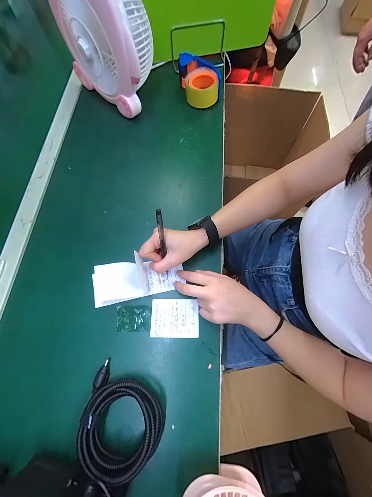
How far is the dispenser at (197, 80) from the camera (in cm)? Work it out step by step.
Endpoints: (199, 56), (199, 109)
Actual span ~ 13.7 cm
Apparent span = 109 - 56 = 53 px
Focal length ~ 210 px
Distance = focal length * actual span / apparent span = 210 * 13.7 / 53 = 54.3 cm
